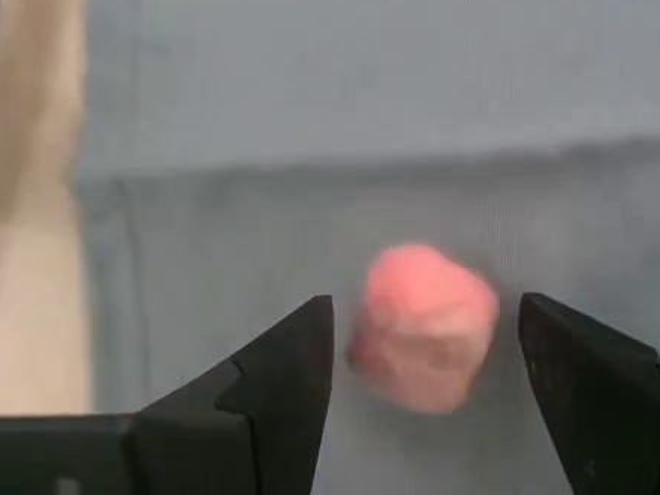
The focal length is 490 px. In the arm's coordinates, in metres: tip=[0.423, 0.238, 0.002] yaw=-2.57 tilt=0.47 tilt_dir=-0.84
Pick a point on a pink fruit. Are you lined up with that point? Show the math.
Pink fruit: at (424, 328)
Going straight down, the gripper lands at: (428, 310)
Gap right in the image ≈ -0.001 m
Gap up in the image ≈ -0.003 m
Image right, in the arm's axes = (cos(yaw), sin(yaw)) = (cos(-2.57), sin(-2.57)) = (-0.841, -0.541)
Image up, in the arm's axes = (-sin(yaw), cos(yaw)) = (0.541, -0.841)
Move = gap right * image right + gap up * image up = -0.001 * (-0.841, -0.541) + (-0.003) * (0.541, -0.841) = (-0.001, 0.003) m
Target = tip + move = (0.423, 0.238) + (-0.001, 0.003) = (0.422, 0.241) m
Length of the move = sqrt((-0.001)^2 + 0.003^2) = 0.003 m
Lined up (within 0.02 m)? 0.003 < 0.02, so yes
